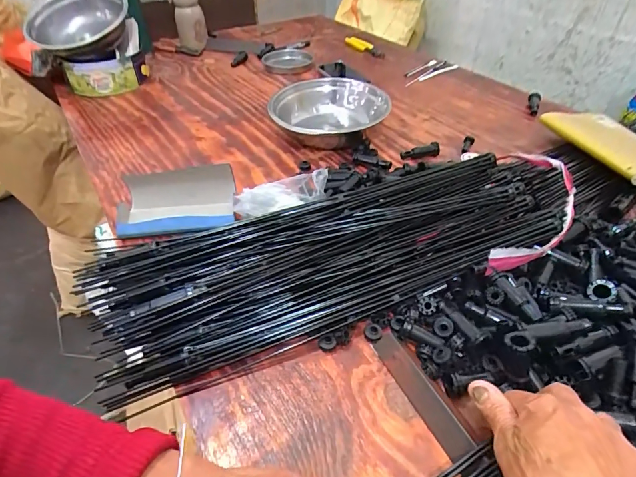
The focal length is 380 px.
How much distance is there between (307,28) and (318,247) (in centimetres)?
103.9

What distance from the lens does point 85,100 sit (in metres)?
0.97

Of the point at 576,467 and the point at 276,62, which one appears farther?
the point at 276,62

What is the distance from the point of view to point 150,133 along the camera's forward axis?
0.81m

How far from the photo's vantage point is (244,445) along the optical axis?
1.124 feet

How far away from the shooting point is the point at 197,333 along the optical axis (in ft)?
1.32

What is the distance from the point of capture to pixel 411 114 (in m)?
0.79

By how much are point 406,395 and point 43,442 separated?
303mm

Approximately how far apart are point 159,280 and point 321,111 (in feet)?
1.72

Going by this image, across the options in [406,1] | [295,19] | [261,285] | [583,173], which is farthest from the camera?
[406,1]

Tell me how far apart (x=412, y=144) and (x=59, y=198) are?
0.99 m

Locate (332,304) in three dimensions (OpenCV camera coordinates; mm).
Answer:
(16, 74, 425)

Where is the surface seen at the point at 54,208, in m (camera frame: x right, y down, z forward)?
(-0.747, -0.086, 1.084)

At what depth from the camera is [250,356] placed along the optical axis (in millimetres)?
399

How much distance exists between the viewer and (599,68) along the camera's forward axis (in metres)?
1.39

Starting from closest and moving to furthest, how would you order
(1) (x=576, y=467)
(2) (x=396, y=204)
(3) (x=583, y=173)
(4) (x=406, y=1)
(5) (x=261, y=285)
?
(1) (x=576, y=467) → (5) (x=261, y=285) → (2) (x=396, y=204) → (3) (x=583, y=173) → (4) (x=406, y=1)

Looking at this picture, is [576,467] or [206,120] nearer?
[576,467]

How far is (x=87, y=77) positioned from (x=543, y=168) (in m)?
1.03

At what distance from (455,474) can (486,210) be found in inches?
11.88

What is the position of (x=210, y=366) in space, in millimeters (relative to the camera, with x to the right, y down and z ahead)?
(-110, 131, 392)

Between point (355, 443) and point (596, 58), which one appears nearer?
point (355, 443)

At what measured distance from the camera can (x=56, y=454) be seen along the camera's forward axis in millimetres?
280

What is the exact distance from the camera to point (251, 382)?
0.39m
